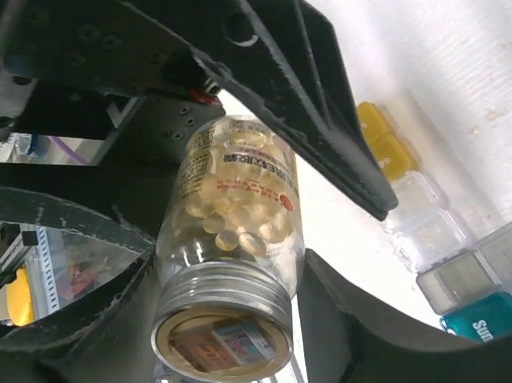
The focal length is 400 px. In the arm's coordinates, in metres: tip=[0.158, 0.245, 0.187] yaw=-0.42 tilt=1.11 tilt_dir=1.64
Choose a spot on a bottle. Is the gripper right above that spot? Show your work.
Bottle: pixel (230, 240)
Going straight down, the gripper lands at: (398, 240)
Error right in the image ~ 0.024 m (measured in the arm's xy plane; from this camera angle, the point appears left of the landing spot)
Error up in the image ~ 0.007 m
Image right, in the arm's axes = (cos(yaw), sin(yaw)) = (cos(-0.42), sin(-0.42)) = (0.913, -0.408)
Image up, in the arm's axes = (-sin(yaw), cos(yaw)) = (0.408, 0.913)
Move = error right * image right + error up * image up = 0.024 * (0.913, -0.408) + 0.007 * (0.408, 0.913) = (0.025, -0.003) m
Target = tip + move = (0.158, 0.245) + (0.025, -0.003) = (0.183, 0.242) m
Length of the move = sqrt(0.025**2 + (-0.003)**2) = 0.025 m
Lined up (within 0.02 m)? 0.025 >= 0.02, so no
